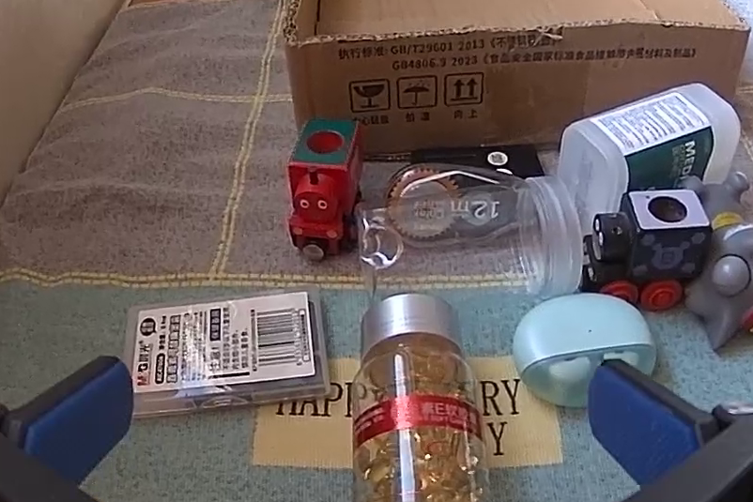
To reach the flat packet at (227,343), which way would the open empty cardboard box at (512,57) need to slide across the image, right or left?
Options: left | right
left
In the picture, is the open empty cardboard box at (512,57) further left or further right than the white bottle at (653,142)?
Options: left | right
left
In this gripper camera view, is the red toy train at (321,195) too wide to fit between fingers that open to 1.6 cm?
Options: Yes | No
Yes
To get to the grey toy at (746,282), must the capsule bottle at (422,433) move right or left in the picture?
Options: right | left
right
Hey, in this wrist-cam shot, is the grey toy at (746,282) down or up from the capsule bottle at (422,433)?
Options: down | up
up
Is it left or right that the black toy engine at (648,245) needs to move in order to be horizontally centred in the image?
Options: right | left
left
